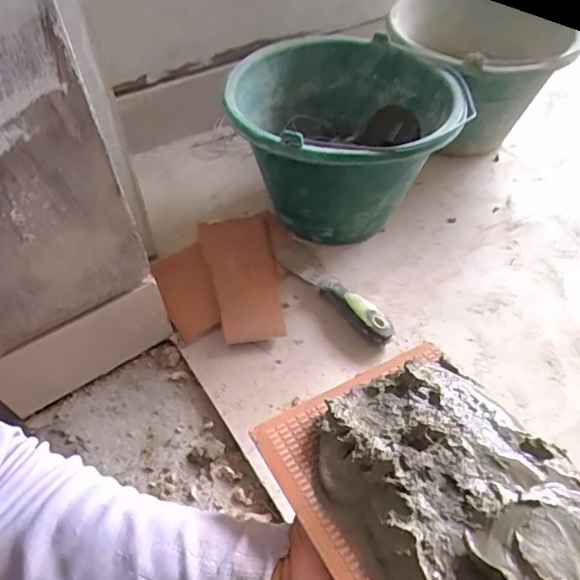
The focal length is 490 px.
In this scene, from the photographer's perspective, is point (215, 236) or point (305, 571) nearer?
point (305, 571)

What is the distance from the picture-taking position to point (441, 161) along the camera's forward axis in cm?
74.4

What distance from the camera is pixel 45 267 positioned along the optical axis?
39.1cm

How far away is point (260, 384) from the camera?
51.0 centimetres

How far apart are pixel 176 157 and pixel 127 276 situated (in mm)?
348

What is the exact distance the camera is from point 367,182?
51.1cm

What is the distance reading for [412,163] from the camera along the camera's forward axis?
1.599 feet

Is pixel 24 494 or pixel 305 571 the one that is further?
pixel 24 494

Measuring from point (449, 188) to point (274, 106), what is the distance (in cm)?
28.7

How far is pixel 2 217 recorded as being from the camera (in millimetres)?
342

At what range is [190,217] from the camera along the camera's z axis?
2.183ft

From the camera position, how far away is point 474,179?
0.70 metres

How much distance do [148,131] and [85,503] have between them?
1.930 ft

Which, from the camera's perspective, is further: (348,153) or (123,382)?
(123,382)

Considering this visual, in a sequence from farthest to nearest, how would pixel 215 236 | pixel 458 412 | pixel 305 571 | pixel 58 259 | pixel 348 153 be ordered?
pixel 215 236 → pixel 348 153 → pixel 58 259 → pixel 458 412 → pixel 305 571

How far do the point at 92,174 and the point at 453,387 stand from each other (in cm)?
29.2

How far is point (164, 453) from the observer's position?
479 millimetres

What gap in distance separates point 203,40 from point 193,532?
646 mm

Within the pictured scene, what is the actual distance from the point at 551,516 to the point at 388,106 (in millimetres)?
541

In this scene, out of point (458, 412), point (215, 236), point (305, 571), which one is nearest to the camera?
point (305, 571)

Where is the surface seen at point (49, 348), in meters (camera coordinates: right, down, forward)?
(-0.224, 0.055, 0.452)

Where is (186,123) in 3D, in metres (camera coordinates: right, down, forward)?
(-0.157, -0.253, 0.737)

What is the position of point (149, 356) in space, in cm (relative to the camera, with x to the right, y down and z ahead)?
(-15.7, 7.4, 54.2)
